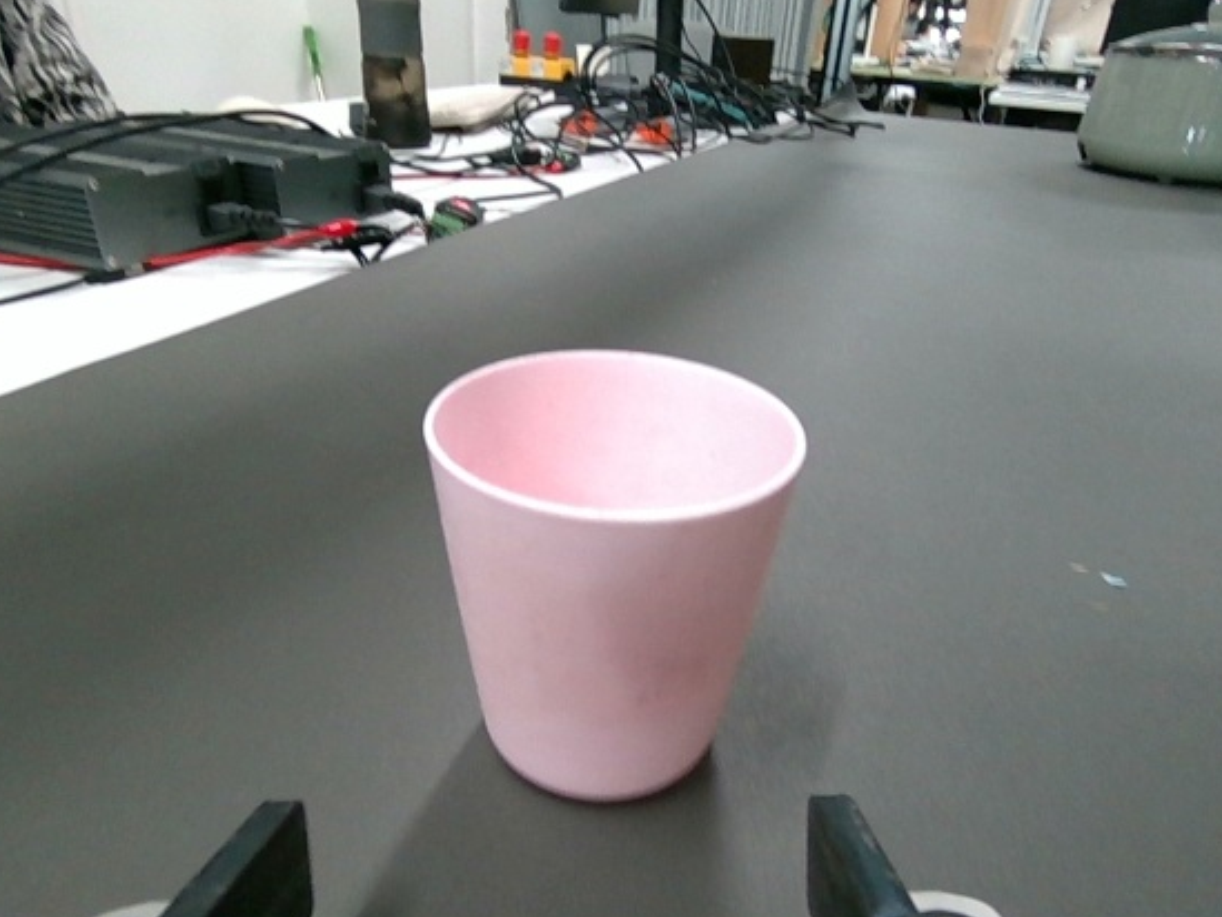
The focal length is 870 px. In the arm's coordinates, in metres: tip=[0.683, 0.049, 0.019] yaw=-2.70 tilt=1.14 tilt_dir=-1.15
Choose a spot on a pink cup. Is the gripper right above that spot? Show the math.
Pink cup: at (613, 481)
Spot straight below the gripper: (563, 903)
Gap right in the picture: about 0.008 m
Gap up in the picture: about 0.078 m
Picture right, in the arm's axes = (cos(yaw), sin(yaw)) = (cos(-2.70), sin(-2.70)) = (-0.904, -0.427)
Picture up, in the arm's axes = (-sin(yaw), cos(yaw)) = (0.427, -0.904)
Move = gap right * picture right + gap up * picture up = 0.008 * (-0.904, -0.427) + 0.078 * (0.427, -0.904) = (0.026, -0.074) m
Goal = tip + move = (0.683, 0.049) + (0.026, -0.074) = (0.709, -0.025) m
Distance to move = sqrt(0.026^2 + (-0.074)^2) = 0.078 m
Lined up (within 0.02 m)? 0.078 >= 0.02, so no
